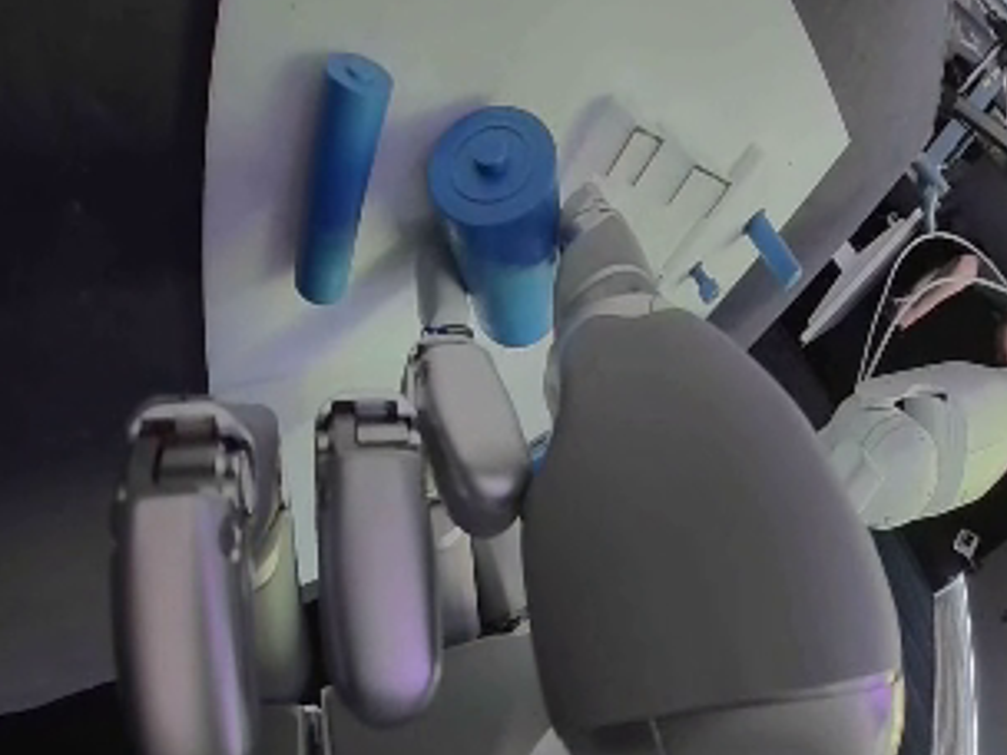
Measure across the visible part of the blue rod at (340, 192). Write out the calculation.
Real size ≈ 4.8 cm
Opposite edges: (325, 301), (360, 58)
Apparent size = √((360 − 325)² + (301 − 58)²) = 246 px
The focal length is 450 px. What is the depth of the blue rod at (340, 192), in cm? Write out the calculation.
Distance = focal length × real size ÷ apparent size = 450 × 4.8 ÷ 246 = 8.8 cm
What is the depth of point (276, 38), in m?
0.068
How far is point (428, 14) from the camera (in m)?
0.084
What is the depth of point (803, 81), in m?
0.192
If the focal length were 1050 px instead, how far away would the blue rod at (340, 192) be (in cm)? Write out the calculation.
Distance = focal length × real size ÷ apparent size = 1050 × 4.8 ÷ 246 = 20.5 cm
